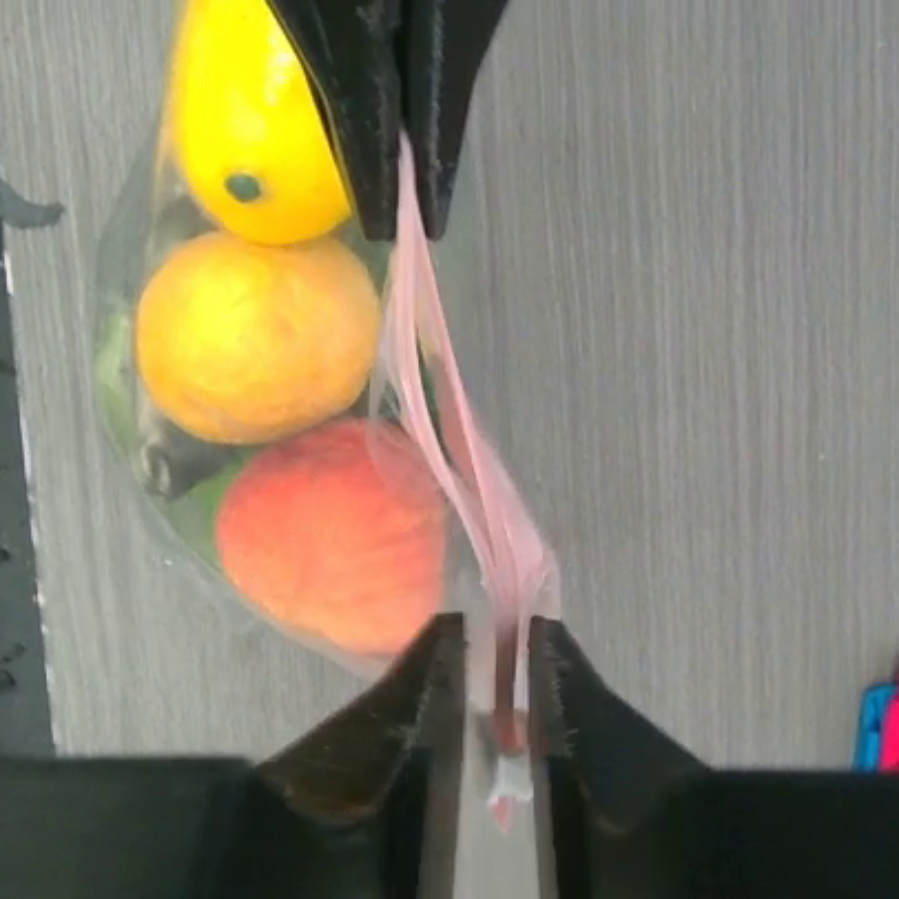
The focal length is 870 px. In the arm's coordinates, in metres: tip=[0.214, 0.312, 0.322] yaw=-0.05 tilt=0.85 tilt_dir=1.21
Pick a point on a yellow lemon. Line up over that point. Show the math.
Yellow lemon: pixel (242, 122)
Spot straight below the gripper: (304, 522)
Offset right in the picture ≈ -0.039 m
Offset up in the picture ≈ 0.098 m
Picture right, in the arm's axes = (cos(yaw), sin(yaw)) = (cos(-0.05), sin(-0.05)) = (0.999, -0.050)
Picture up, in the arm's axes = (-sin(yaw), cos(yaw)) = (0.050, 0.999)
Move = offset right × picture right + offset up × picture up = -0.039 × (0.999, -0.050) + 0.098 × (0.050, 0.999) = (-0.034, 0.100) m
Goal = tip + move = (0.214, 0.312) + (-0.034, 0.100) = (0.180, 0.412) m
Distance to move = √((-0.034)² + 0.100²) = 0.106 m
Already lined up (within 0.02 m)? 0.106 ≥ 0.02, so no
